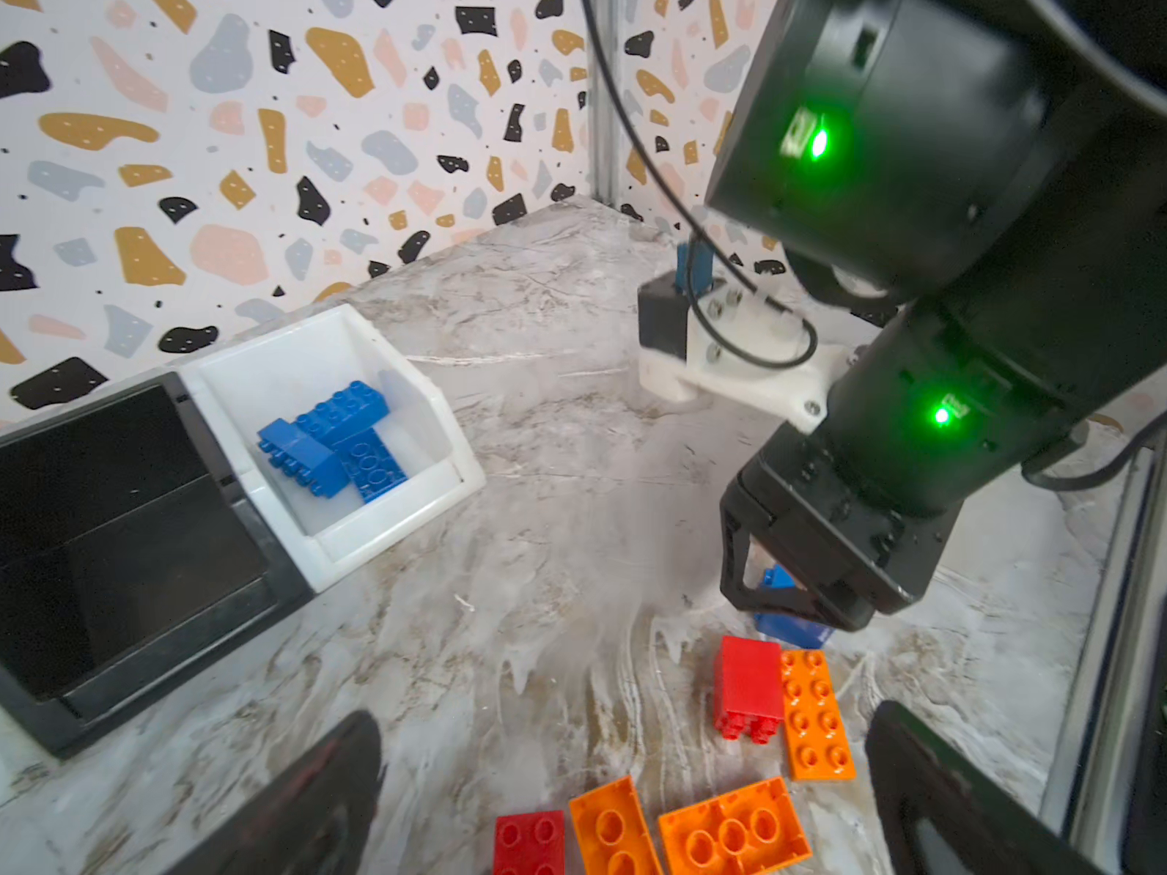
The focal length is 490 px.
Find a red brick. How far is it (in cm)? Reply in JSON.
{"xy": [528, 840], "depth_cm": 22.7}
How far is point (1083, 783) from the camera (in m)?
0.266
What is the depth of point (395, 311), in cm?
53.0
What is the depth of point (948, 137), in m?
0.092
